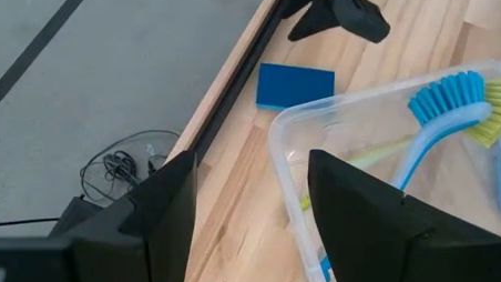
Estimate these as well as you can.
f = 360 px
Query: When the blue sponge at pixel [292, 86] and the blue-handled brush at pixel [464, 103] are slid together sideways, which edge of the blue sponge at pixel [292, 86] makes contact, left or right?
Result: right
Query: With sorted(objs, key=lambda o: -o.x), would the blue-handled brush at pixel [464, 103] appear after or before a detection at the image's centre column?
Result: before
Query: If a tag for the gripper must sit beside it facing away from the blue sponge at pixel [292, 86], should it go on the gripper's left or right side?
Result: left
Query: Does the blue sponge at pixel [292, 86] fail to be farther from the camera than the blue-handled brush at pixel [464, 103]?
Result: no
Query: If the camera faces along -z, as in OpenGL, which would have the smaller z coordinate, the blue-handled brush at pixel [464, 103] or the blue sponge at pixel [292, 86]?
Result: the blue sponge
